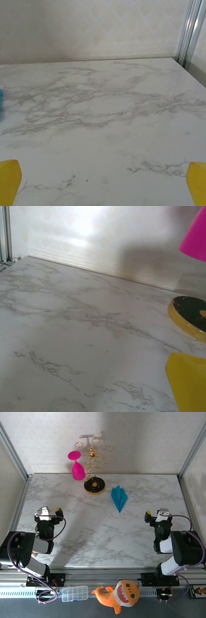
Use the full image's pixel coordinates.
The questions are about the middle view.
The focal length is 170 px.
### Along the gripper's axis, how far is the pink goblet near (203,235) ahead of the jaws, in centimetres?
Around 19.0 cm

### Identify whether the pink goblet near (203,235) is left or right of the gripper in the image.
Right

